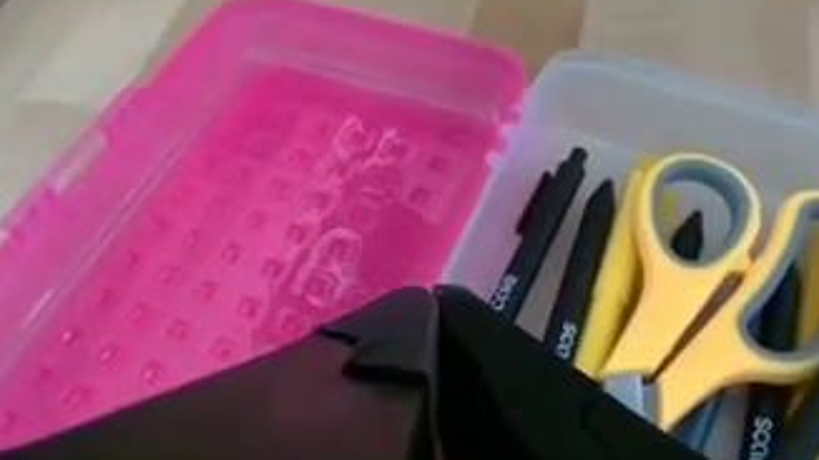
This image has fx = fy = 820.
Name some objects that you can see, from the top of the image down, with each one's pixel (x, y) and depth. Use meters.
- black marker: [546, 207], 0.282 m
- black marker: [687, 242], 0.268 m
- yellow marker: [614, 285], 0.257 m
- black marker: [574, 295], 0.258 m

